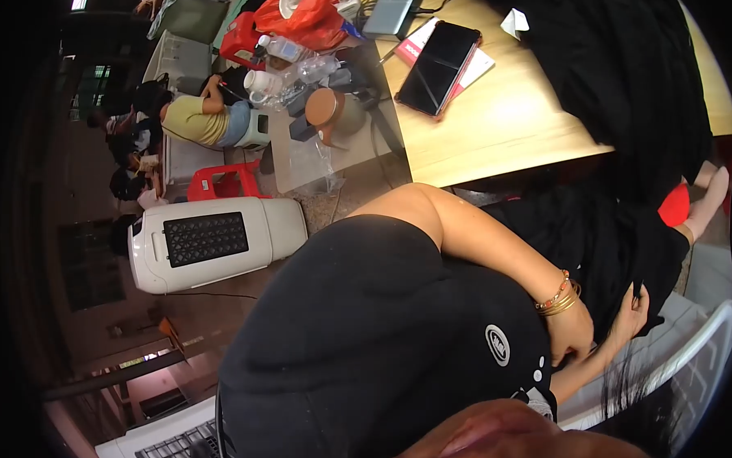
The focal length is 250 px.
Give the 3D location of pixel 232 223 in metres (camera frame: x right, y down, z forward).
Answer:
(-0.594, -0.022, 1.000)

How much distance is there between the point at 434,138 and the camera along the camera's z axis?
1.114 feet

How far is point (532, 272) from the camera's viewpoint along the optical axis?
0.718ft

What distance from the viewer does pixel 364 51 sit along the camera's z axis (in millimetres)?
503

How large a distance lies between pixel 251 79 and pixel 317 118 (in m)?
0.408

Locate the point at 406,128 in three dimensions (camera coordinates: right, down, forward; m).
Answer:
(0.062, -0.153, 0.357)

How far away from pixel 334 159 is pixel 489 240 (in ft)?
1.662

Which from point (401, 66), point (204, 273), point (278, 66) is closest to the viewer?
point (401, 66)

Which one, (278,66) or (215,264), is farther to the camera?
(215,264)

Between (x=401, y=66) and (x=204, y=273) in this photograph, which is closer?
(x=401, y=66)

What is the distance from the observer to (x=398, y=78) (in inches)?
13.66

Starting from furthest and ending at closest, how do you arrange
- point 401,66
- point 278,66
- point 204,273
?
point 204,273 > point 278,66 > point 401,66

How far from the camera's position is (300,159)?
2.370ft

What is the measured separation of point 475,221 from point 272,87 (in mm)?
801

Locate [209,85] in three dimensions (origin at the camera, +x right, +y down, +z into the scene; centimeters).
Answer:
(-94.0, -85.3, 109.9)

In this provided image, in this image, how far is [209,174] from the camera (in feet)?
4.356

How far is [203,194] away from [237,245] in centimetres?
58.1

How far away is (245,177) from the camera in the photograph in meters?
1.528

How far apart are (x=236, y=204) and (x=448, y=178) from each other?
1.017 m

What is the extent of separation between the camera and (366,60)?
1.651 feet

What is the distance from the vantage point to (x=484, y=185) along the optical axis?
92.1 centimetres

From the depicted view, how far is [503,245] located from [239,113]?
5.096 ft
